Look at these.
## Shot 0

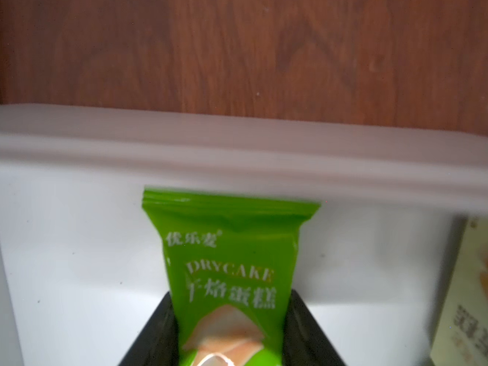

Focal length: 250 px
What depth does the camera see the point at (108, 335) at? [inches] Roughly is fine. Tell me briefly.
Roughly 4 inches.

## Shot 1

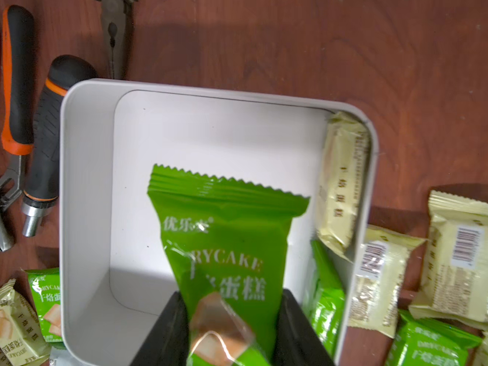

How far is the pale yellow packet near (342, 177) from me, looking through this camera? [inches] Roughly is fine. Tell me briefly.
Roughly 6 inches from the viewpoint.

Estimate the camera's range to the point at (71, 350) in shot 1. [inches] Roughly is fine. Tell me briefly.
It's about 7 inches away.

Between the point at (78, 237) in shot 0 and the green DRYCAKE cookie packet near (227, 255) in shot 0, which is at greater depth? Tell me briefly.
I think the point at (78, 237) in shot 0.

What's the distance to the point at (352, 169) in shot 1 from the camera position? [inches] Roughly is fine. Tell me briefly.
About 6 inches.

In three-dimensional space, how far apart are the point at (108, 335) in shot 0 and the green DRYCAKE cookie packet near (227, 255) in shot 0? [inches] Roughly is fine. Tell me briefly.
That's roughly 3 inches.

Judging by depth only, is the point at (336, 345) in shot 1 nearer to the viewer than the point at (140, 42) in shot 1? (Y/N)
Y

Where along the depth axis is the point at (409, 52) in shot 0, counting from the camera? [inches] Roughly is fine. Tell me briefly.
The depth is 3 inches.

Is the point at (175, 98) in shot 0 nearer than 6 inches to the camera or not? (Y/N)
Y

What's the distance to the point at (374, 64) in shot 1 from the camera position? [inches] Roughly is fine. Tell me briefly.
It's roughly 7 inches from the lens.

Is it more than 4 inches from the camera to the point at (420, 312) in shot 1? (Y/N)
Y

